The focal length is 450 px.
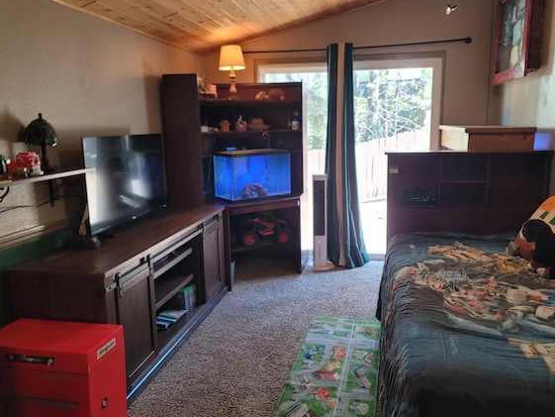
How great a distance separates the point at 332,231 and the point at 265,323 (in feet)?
5.27

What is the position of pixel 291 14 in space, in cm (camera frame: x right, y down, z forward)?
(13, -176, 410)

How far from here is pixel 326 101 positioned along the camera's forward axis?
15.4 ft

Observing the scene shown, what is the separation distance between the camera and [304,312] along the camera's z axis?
351cm

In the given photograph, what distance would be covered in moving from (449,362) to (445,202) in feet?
7.58

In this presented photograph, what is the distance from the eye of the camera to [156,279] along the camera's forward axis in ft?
10.8

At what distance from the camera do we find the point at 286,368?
2711mm

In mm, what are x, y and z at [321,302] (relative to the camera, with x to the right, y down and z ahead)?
(360, 775, 3706)

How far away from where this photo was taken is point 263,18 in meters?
3.99

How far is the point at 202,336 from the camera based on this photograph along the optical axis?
10.5 ft

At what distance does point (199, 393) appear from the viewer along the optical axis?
2511 mm

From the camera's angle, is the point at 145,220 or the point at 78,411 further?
the point at 145,220

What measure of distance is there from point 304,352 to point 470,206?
182 centimetres

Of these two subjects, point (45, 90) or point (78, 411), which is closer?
point (78, 411)

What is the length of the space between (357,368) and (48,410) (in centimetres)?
163

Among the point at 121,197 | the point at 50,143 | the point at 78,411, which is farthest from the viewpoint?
the point at 121,197

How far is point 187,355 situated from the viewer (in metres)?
2.93

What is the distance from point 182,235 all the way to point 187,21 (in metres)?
1.70

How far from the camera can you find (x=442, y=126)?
4339 millimetres

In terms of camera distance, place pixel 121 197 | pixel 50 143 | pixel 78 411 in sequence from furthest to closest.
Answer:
pixel 121 197
pixel 50 143
pixel 78 411

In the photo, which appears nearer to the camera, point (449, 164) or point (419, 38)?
point (449, 164)

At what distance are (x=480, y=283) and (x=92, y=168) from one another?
2268mm

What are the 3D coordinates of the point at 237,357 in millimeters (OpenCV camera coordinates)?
(-251, 946, 2882)
